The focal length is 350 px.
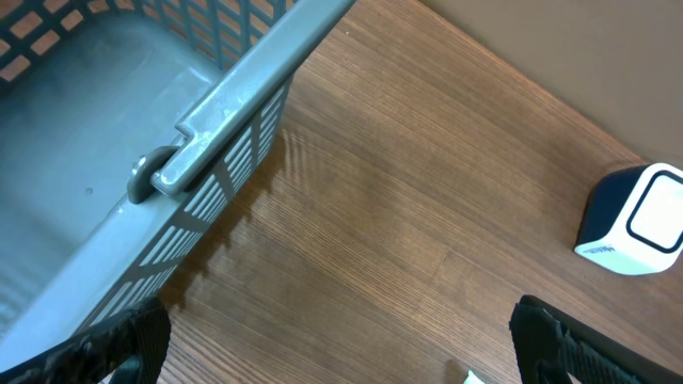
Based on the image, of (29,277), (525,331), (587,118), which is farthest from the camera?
(587,118)

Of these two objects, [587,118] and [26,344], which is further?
[587,118]

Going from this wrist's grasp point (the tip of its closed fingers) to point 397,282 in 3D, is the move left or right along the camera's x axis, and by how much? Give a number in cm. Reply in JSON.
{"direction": "right", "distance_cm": 6.5}

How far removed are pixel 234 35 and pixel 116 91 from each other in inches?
6.03

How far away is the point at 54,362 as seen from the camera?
0.061m

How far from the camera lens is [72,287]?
108 mm

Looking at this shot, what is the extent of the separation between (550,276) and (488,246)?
0.092 m

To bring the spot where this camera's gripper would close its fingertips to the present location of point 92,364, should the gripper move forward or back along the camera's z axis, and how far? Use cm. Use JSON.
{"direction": "back", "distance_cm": 2.8}

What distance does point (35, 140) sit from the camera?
1.096ft

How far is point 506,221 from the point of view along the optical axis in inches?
17.36

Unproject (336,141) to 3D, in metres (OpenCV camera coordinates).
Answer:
(-0.006, -0.062, 0.421)

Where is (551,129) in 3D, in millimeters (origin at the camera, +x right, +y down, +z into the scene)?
(294, -89, 483)

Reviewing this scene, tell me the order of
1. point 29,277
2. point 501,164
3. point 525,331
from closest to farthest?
point 525,331
point 29,277
point 501,164

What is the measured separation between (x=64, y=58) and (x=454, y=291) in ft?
1.618

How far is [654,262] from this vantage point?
39.6 centimetres

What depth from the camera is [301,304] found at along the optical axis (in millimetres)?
376

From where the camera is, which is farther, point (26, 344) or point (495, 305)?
point (495, 305)

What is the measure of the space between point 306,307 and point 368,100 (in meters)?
0.260

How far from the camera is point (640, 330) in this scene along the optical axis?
17.52 inches

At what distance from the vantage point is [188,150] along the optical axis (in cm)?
10.9

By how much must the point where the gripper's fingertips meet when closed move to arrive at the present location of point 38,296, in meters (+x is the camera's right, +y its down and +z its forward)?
(-0.093, -0.002, 0.011)

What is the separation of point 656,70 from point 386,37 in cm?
31.9

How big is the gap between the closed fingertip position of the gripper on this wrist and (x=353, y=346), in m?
0.312

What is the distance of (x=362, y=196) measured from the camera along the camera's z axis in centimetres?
41.3

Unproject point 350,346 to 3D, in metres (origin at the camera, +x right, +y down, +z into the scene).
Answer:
(0.009, 0.167, 0.376)

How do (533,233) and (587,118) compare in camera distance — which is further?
(587,118)

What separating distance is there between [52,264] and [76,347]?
332 millimetres
